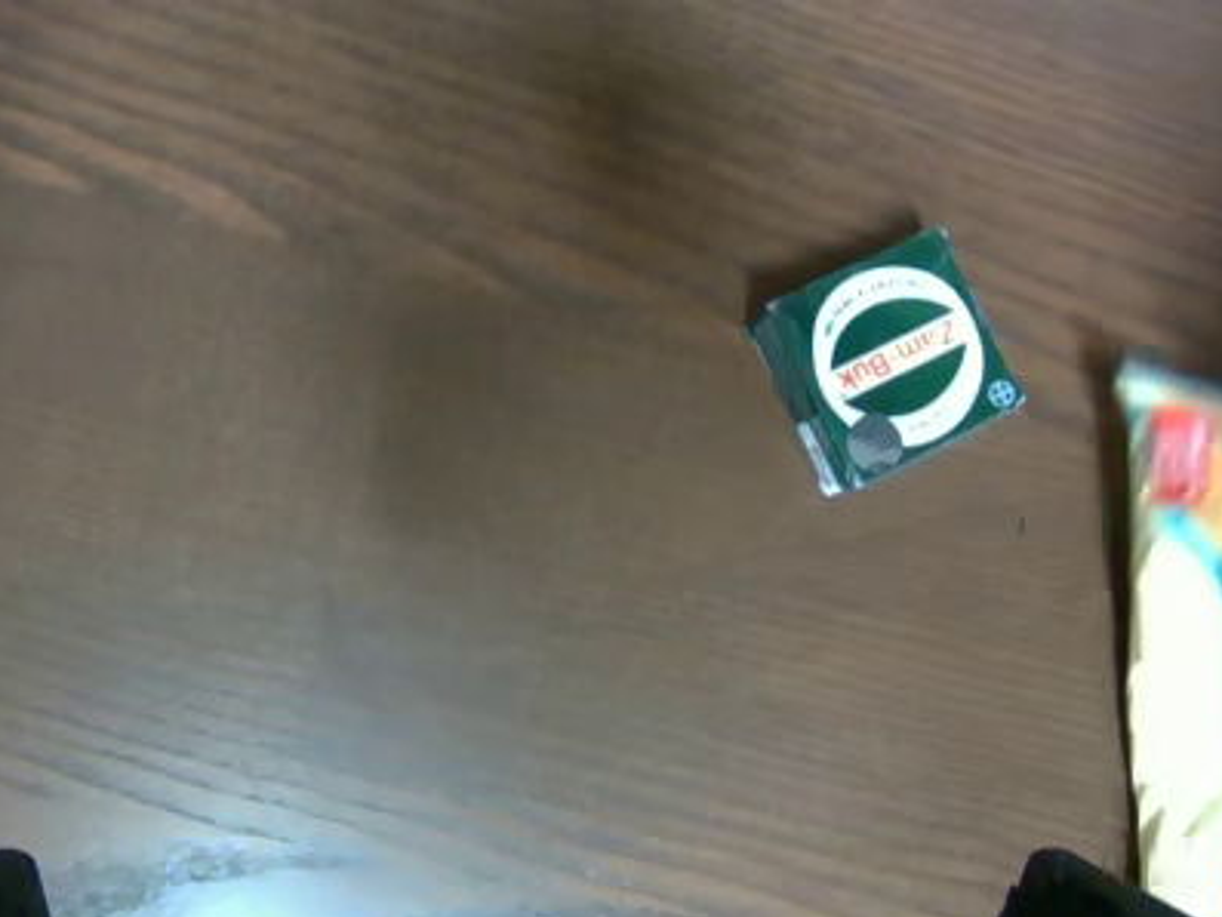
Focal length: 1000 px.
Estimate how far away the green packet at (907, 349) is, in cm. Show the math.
Real span: about 6.5 cm
Opposite edges: (789, 406), (981, 314)
Span in the image = sqrt((981 - 789)^2 + (406 - 314)^2) = 213 px
Distance from the camera = focal length * real span / span in the image = 1000 * 6.5 / 213 = 30.5 cm
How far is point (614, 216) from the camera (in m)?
0.324
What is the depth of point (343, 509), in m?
0.308
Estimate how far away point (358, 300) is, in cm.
31.3
